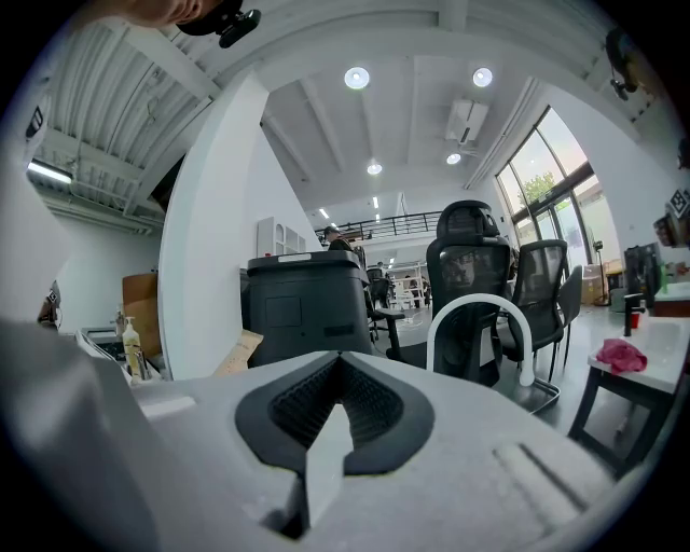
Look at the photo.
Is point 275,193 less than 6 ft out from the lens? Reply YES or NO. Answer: NO
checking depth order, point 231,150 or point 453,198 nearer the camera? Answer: Point 231,150 is nearer.
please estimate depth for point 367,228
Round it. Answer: Depth: 19 ft.
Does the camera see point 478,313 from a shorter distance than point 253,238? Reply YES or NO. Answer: YES
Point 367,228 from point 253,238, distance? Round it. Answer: It comes to 15 ft.
